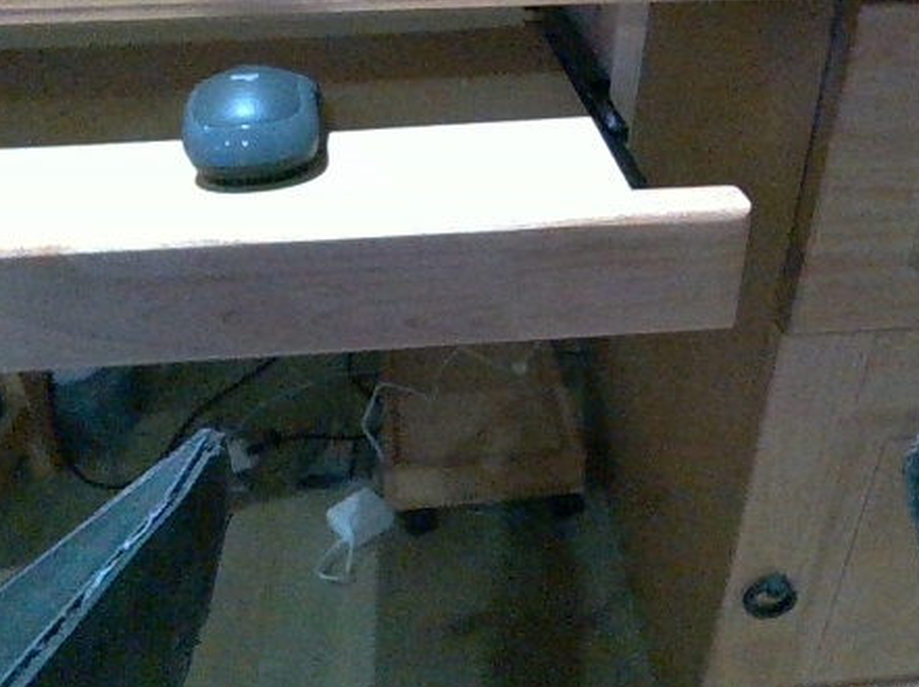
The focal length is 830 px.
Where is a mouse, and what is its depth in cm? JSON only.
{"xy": [253, 115], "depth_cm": 32.8}
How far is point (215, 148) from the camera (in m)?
0.322
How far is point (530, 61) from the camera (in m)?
0.462
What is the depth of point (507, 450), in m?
1.130
